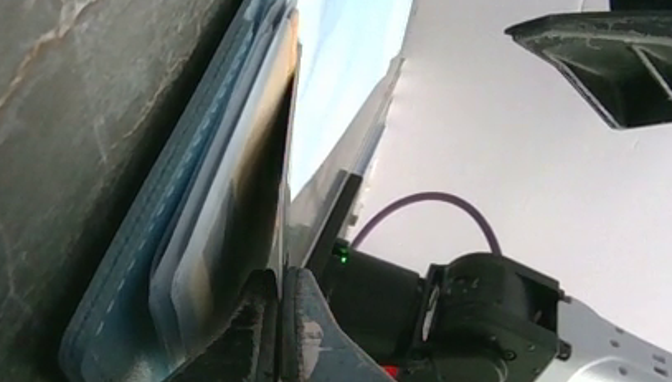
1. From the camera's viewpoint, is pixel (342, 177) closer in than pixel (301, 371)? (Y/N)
N
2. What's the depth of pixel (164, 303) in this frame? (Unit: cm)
Somewhere near 9.8 centimetres.
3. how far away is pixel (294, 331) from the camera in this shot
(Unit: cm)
Looks like 10.3 centimetres.
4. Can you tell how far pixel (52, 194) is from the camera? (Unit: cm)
Pixel (52, 194) sits about 7.8 centimetres away.
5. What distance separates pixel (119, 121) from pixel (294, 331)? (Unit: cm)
Straight line: 3.9 centimetres.
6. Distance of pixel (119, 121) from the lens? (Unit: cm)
About 8.9 centimetres from the camera.
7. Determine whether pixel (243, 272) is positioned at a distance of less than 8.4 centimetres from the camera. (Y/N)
N
